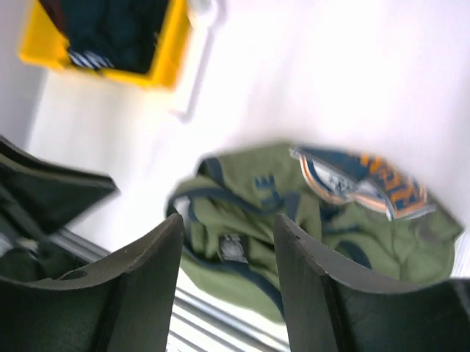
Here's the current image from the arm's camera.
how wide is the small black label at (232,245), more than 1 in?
Yes
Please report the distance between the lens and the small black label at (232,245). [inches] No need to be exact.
15
